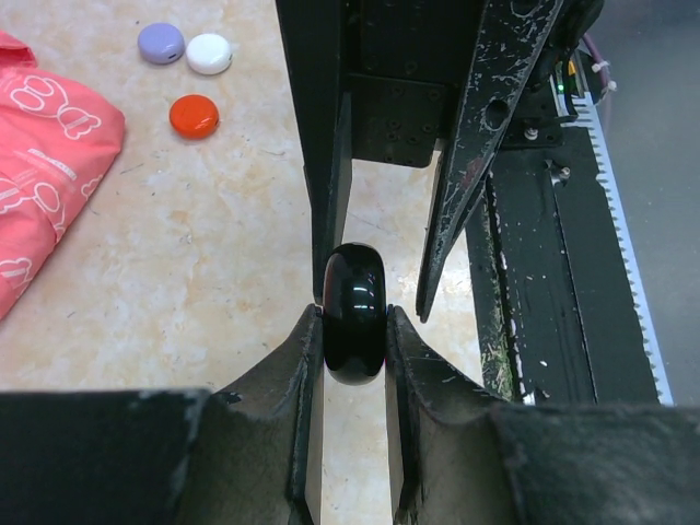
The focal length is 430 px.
Depth of the spot at pixel (x=343, y=376) from the viewer? Report lengths in m.
0.137m
Estimate how far from the lens the spot at pixel (x=358, y=218) is. Report lengths in m.
0.414m
The spot at pixel (x=360, y=473) — depth? Report lengths in m.
0.335m
